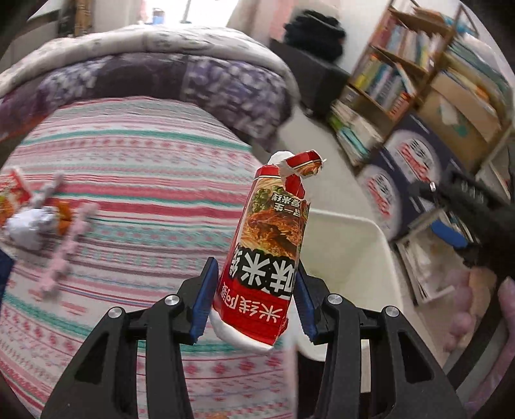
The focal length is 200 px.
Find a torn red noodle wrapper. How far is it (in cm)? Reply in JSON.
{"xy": [267, 258], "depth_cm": 9.5}
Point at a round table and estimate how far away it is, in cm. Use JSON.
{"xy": [135, 180], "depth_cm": 24.5}
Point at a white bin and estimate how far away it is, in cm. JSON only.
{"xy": [351, 258], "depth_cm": 39.0}
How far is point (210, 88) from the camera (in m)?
0.417
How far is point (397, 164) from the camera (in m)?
0.663
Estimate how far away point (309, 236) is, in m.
0.342
